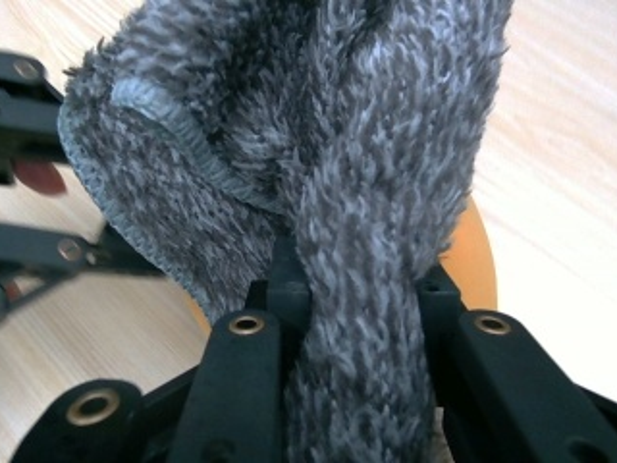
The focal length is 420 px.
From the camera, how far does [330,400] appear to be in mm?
69

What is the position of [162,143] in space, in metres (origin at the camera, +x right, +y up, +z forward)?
(-0.032, 0.019, 0.091)

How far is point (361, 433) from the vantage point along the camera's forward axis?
67mm

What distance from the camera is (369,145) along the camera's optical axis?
75 millimetres

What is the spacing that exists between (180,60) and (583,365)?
0.769 ft

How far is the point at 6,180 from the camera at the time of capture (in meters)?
0.149

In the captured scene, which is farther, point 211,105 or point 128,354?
point 128,354

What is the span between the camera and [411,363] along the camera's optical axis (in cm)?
7.0

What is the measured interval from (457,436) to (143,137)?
0.276ft

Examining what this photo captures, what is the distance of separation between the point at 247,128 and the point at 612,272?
0.239m

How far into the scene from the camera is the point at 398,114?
0.243 ft

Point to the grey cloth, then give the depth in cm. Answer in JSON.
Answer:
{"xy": [307, 145], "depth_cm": 8.8}

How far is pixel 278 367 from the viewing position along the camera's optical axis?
0.062 metres

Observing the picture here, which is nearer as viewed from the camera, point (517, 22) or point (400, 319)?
point (400, 319)

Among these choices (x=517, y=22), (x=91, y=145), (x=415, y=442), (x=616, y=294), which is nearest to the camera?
(x=415, y=442)

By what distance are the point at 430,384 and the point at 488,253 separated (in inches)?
6.59

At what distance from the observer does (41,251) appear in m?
0.118

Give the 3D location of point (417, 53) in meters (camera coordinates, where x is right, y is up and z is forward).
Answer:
(0.019, 0.032, 0.074)
